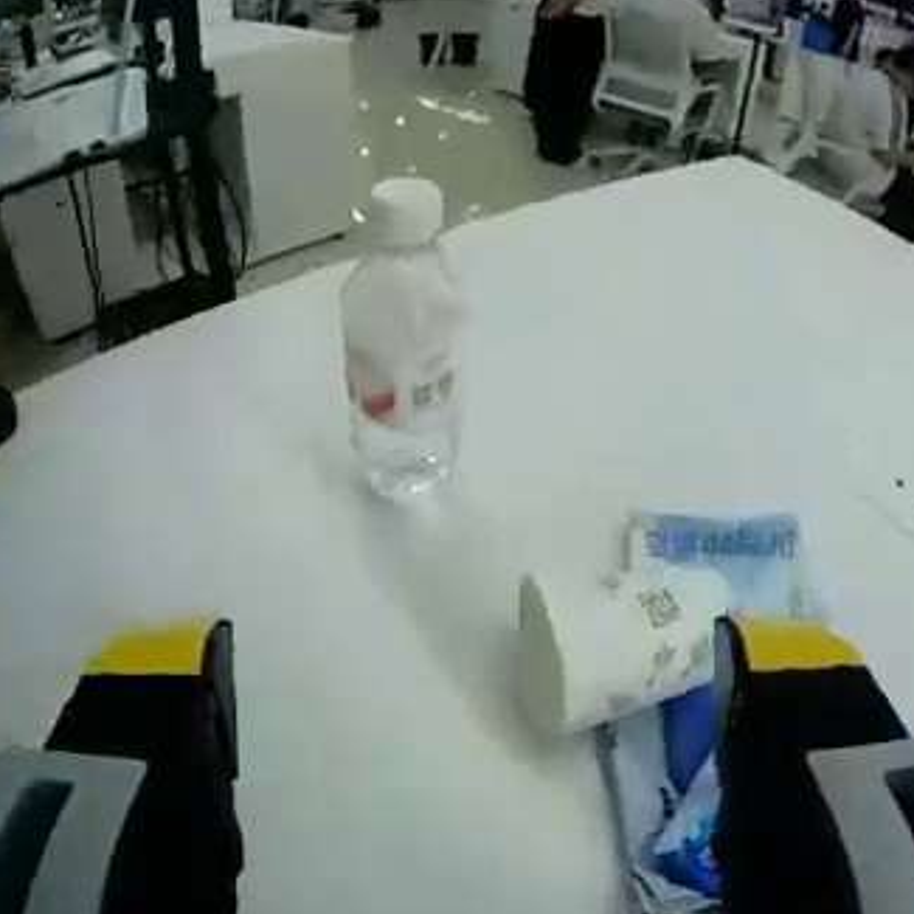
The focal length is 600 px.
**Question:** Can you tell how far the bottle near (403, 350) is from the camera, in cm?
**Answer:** Around 26.3 cm.

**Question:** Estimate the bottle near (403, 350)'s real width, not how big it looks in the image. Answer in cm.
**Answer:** Around 5.5 cm.

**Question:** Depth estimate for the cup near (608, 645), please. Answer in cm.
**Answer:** Around 20.0 cm.

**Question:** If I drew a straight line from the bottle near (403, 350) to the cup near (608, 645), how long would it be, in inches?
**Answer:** Around 6.0 in.

